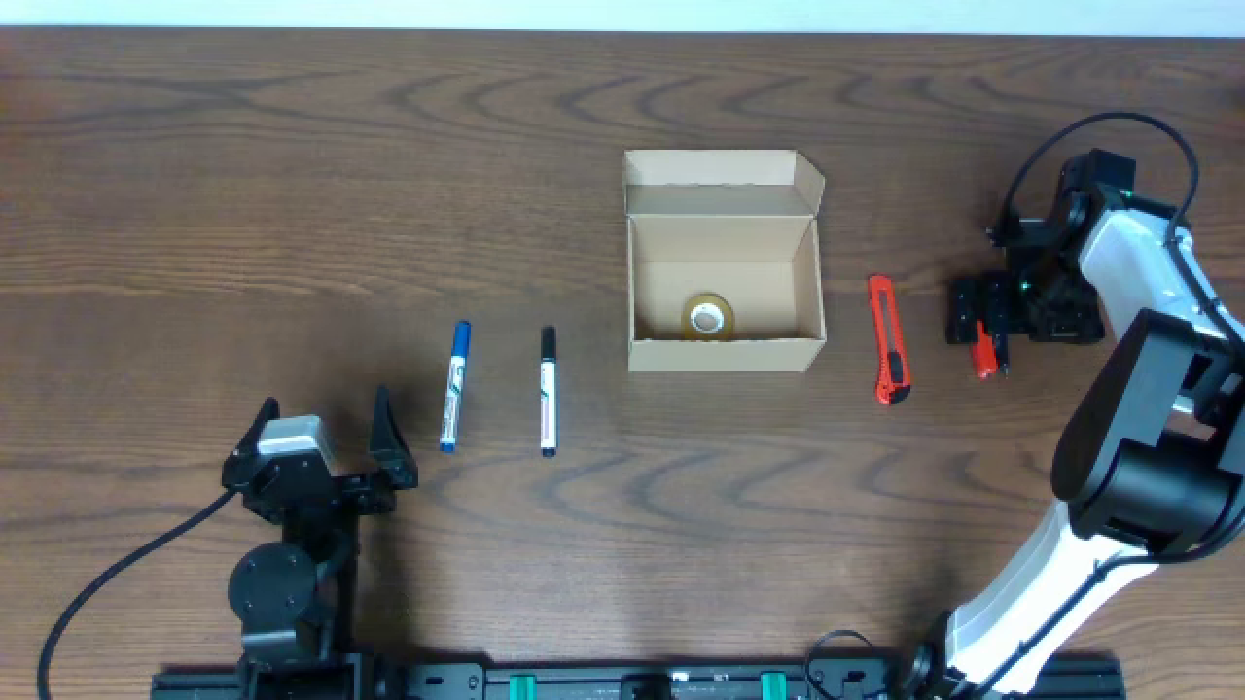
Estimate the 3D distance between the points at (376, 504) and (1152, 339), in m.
0.559
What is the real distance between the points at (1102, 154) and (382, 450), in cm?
65.2
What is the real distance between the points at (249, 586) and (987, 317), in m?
0.677
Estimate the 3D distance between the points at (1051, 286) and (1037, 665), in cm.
32.1
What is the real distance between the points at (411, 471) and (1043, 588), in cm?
47.7
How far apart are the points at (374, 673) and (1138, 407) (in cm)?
56.9
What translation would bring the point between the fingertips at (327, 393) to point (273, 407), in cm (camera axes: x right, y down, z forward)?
-4.4, 1.1, -0.5
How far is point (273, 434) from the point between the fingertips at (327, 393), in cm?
5.6
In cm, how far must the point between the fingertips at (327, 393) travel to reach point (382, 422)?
7.3
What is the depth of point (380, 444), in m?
0.693
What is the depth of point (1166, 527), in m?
0.523
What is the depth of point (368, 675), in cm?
65.7
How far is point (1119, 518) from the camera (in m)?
0.531
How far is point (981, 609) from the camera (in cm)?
66.7
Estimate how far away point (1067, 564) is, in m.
0.572
